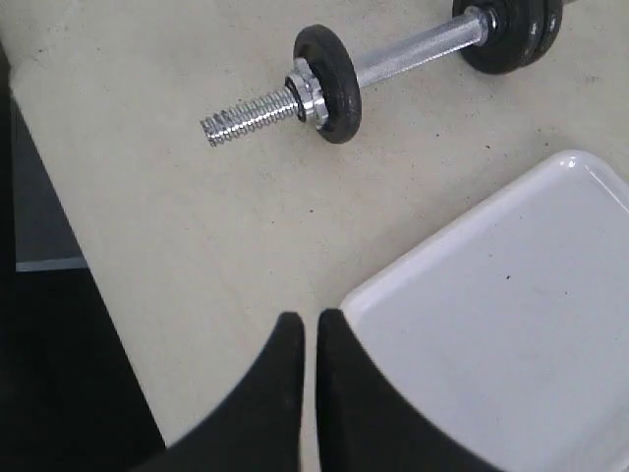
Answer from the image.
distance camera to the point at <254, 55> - 451 mm
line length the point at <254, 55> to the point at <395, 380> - 307 mm
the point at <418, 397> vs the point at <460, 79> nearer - the point at <418, 397>
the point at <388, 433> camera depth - 68 mm
